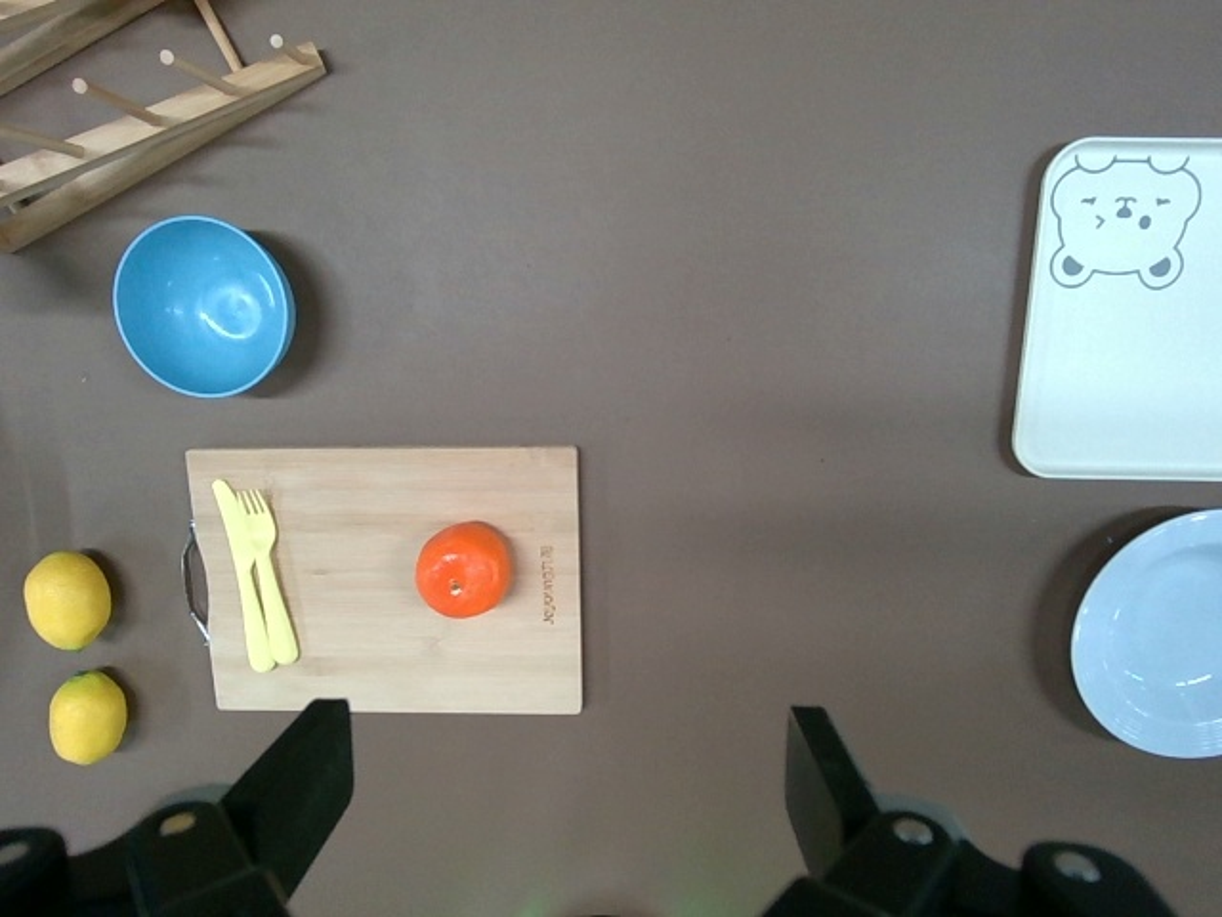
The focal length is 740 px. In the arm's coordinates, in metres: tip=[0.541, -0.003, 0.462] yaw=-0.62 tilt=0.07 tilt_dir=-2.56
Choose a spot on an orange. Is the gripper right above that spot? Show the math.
Orange: at (464, 564)
Spot straight below the gripper: (618, 458)
Error right in the image: about -0.120 m
Error up in the image: about -0.072 m
Image right, in the arm's axes = (cos(yaw), sin(yaw)) = (cos(-0.62), sin(-0.62)) = (0.814, -0.581)
Image up, in the arm's axes = (-sin(yaw), cos(yaw)) = (0.581, 0.814)
Move = error right * image right + error up * image up = -0.120 * (0.814, -0.581) + (-0.072) * (0.581, 0.814) = (-0.140, 0.011) m
Goal = tip + move = (0.541, -0.003) + (-0.140, 0.011) = (0.401, 0.008) m
Distance to move = sqrt((-0.140)^2 + 0.011^2) = 0.140 m
Lined up (within 0.02 m)? 0.140 >= 0.02, so no
